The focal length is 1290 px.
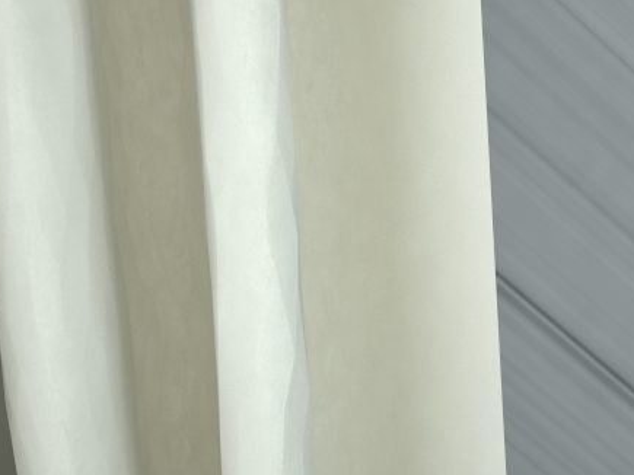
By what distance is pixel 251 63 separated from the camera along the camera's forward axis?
0.54 m

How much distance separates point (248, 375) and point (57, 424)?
81 millimetres

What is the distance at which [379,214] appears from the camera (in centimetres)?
65

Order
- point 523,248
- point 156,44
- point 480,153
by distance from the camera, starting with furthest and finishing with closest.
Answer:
point 523,248 → point 156,44 → point 480,153

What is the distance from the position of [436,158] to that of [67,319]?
0.63ft

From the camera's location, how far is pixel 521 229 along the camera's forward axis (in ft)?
2.50

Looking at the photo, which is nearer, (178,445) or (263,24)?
(263,24)

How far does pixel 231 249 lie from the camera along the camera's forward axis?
21.8 inches

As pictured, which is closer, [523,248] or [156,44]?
[156,44]

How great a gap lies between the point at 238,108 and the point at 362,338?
171 millimetres

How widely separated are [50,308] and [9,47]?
11cm

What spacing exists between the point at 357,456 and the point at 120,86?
22 centimetres

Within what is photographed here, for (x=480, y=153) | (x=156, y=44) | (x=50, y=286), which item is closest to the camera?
(x=50, y=286)

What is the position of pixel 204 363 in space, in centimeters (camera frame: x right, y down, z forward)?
(-6, 6, 65)

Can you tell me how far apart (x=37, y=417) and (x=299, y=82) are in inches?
8.4

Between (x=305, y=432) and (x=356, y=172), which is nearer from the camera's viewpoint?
(x=305, y=432)

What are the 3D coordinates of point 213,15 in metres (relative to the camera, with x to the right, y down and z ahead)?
(-0.04, -0.09, 0.55)

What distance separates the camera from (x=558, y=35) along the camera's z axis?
764mm

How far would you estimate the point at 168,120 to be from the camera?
0.65m

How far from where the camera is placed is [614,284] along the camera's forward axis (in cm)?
78

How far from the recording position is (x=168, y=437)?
0.67 m

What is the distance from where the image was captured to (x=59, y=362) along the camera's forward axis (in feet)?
1.78

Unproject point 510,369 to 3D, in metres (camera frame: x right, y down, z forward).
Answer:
(0.11, 0.08, 0.76)
